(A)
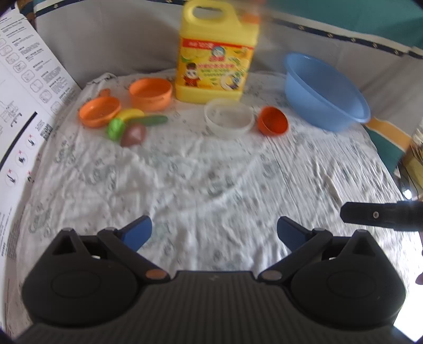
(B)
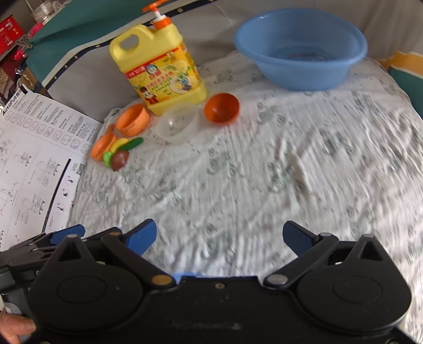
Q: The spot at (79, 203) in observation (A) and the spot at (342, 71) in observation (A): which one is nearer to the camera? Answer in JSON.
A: {"answer": "spot at (79, 203) in observation (A)"}
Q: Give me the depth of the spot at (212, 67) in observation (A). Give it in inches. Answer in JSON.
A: {"answer_in": 13.5}
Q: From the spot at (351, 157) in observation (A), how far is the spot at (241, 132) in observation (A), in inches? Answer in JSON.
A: {"answer_in": 11.6}
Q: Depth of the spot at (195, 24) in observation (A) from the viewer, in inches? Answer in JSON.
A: {"answer_in": 10.8}
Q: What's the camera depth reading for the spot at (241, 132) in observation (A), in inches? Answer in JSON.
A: {"answer_in": 13.2}
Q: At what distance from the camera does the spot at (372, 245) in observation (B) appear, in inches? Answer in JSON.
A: {"answer_in": 2.6}
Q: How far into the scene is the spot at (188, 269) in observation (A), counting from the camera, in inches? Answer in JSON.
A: {"answer_in": 8.3}
